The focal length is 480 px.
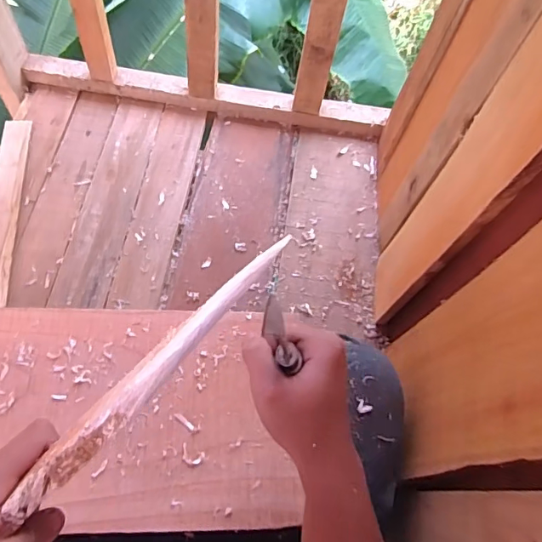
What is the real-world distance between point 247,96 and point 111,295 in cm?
45.6

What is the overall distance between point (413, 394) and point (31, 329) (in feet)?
1.414

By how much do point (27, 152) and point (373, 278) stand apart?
660 mm

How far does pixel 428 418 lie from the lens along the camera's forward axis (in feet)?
1.777

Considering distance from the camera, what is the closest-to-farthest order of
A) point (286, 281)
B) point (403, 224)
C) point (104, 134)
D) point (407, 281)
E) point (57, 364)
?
point (57, 364) → point (407, 281) → point (403, 224) → point (286, 281) → point (104, 134)

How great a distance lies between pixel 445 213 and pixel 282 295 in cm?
30.5

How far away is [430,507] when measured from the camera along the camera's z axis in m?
0.510

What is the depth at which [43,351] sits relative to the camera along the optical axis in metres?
0.480

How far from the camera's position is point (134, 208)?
0.830 m

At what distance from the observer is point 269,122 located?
0.947 meters

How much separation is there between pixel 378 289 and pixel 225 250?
0.255m

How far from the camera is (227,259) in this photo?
812 millimetres

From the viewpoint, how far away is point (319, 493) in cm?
35.2

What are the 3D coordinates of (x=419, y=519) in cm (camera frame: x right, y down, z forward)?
(14.6, 24.8, 52.9)

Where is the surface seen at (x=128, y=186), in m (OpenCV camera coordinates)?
(-0.261, -0.154, 0.846)

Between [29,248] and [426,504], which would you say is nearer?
[426,504]

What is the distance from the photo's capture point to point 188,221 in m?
0.831

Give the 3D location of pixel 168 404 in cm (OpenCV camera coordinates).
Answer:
(-10.3, 13.1, 48.2)

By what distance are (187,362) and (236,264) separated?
32.7 cm

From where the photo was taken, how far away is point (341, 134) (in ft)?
3.076

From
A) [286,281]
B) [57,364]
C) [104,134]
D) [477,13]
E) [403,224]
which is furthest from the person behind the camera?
[104,134]

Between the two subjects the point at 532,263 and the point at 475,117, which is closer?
the point at 532,263

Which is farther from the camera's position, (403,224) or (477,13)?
(403,224)
